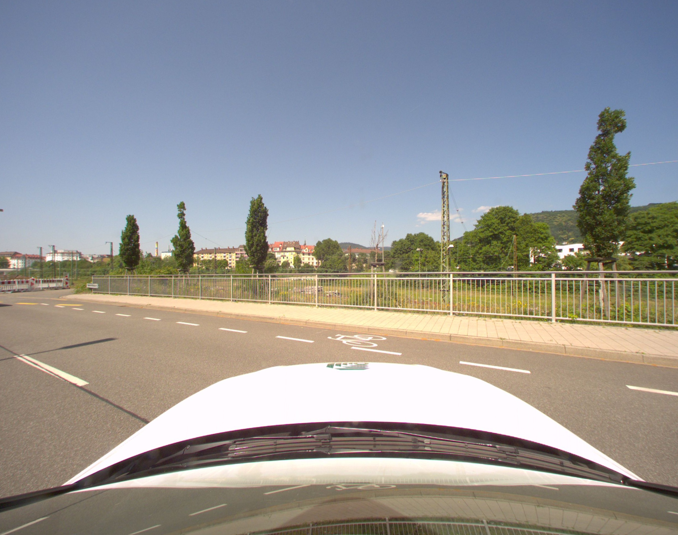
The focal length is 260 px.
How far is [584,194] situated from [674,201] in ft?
278

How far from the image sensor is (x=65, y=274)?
1216 inches

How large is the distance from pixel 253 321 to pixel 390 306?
5035 mm

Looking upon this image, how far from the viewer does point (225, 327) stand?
7484 mm

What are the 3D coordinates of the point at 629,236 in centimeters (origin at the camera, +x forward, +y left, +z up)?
(5948, -6898, 737)

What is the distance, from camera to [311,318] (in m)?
7.90

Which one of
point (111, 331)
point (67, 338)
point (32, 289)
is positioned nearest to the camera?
point (67, 338)

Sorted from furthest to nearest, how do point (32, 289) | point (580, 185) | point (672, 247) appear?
point (672, 247)
point (32, 289)
point (580, 185)

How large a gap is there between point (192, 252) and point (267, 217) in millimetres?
7460

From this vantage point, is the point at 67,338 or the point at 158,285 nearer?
the point at 67,338

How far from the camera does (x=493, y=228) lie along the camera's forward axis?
73.3 m

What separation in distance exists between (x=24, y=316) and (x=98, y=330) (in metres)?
6.09

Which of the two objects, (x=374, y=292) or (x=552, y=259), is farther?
(x=552, y=259)

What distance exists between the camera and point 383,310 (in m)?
8.92

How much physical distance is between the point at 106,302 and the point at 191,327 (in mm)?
10246

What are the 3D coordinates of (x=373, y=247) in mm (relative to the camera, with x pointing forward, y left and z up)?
(10884, -1492, 839)

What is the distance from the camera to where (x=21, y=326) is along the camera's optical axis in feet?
27.0

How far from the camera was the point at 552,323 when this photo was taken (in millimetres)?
6284

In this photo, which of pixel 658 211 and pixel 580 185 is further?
pixel 658 211

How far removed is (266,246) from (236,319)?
6662mm

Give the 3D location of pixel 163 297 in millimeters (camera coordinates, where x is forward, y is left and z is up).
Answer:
(15253, 10186, -1736)

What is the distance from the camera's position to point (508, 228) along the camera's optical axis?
73.0m

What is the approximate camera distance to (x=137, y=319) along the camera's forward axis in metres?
9.03
